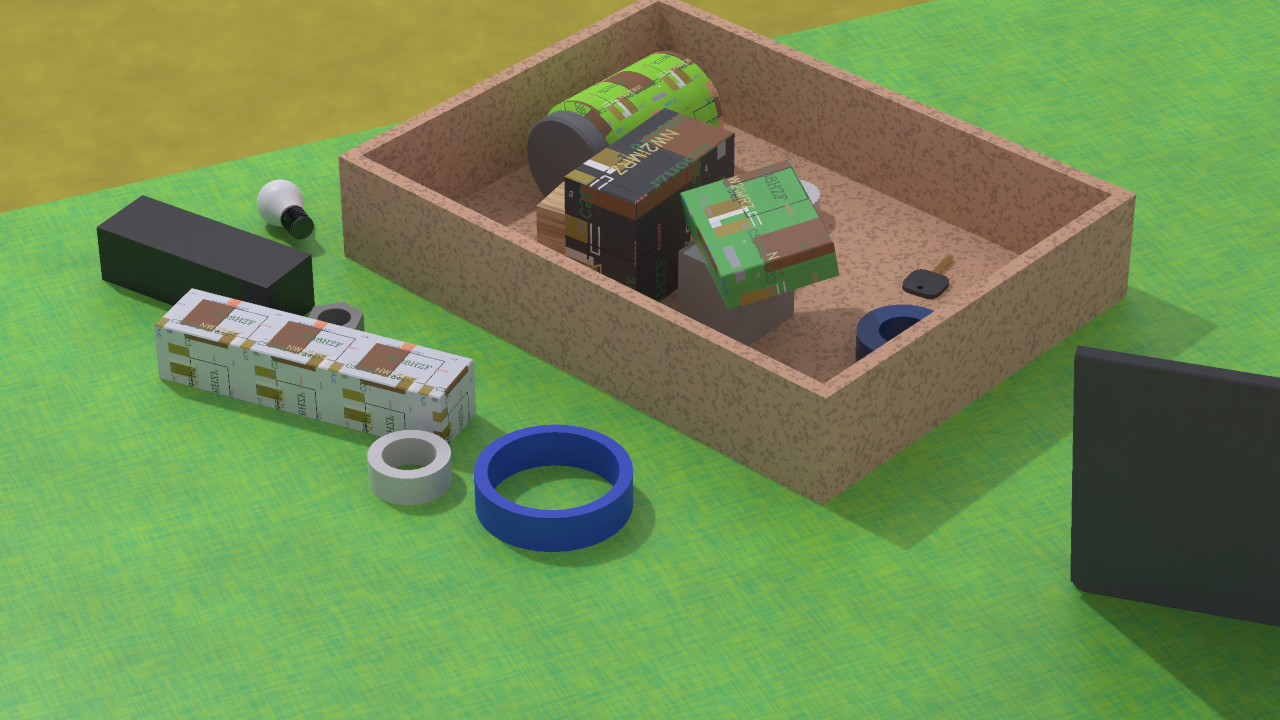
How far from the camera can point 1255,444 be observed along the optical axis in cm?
171.5

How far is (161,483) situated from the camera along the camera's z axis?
6.387 ft

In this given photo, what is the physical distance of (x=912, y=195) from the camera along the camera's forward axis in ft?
7.19

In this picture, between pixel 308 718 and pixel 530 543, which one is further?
pixel 530 543

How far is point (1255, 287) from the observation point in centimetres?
211.8

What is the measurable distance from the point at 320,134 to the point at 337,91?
0.09 meters

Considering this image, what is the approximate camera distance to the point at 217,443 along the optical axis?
1.98 metres

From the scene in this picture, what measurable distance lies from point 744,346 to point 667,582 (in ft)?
0.50

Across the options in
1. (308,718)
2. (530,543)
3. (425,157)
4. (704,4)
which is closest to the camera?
(308,718)

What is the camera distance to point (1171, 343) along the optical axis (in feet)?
6.78

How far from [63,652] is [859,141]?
671 millimetres

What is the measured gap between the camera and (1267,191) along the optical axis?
2.22 meters

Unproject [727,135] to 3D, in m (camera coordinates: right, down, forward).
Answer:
(0.055, -0.141, 2.102)

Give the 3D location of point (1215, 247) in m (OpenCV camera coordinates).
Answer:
(0.372, -0.073, 2.158)

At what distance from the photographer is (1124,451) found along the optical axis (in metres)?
1.75

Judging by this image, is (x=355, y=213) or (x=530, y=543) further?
(x=355, y=213)

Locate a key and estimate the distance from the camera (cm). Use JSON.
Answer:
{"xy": [928, 281], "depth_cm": 211.3}

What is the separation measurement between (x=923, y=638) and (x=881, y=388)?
17.0cm
